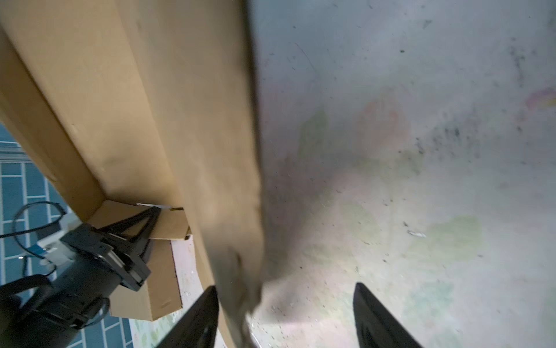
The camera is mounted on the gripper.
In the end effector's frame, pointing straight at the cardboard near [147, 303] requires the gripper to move down.
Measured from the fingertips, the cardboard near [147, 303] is 37.5 cm away.
